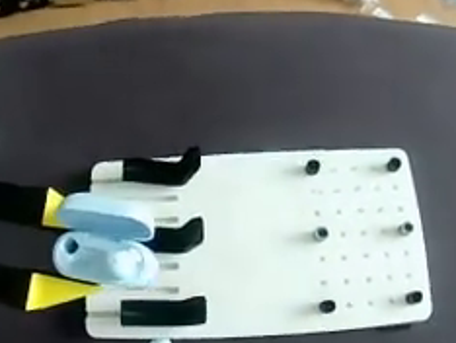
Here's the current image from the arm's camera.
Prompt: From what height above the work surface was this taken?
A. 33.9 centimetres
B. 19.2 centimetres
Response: A.

